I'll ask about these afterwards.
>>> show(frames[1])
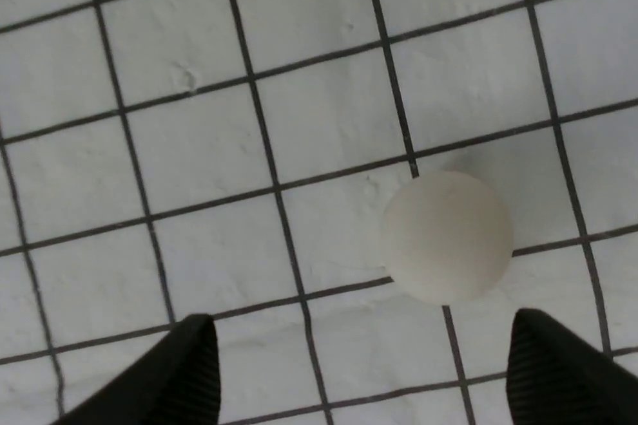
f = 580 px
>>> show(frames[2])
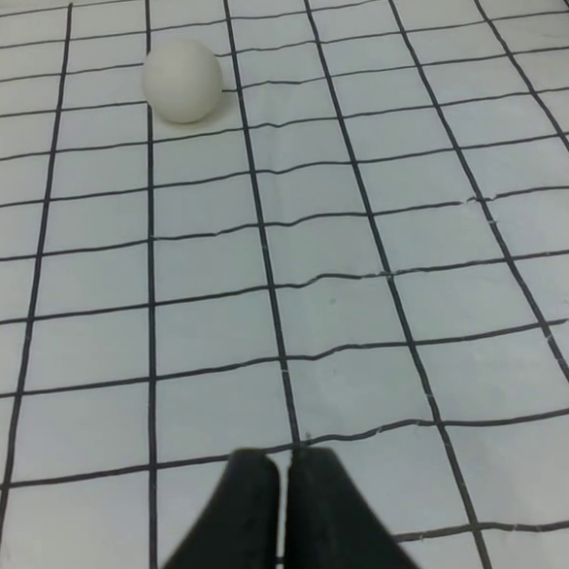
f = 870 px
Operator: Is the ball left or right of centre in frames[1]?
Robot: Right.
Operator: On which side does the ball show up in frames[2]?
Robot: Left.
